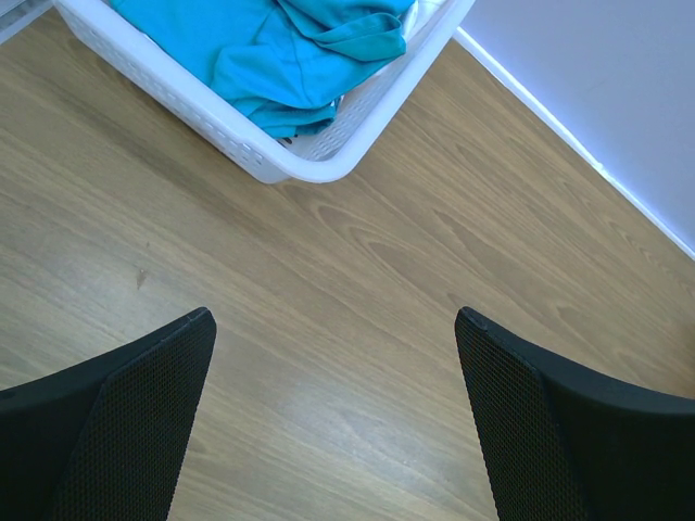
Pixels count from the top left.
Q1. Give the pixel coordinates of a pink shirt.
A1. I'd need a view that shows the pink shirt, and this one doesn't.

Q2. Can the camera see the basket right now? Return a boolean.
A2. true

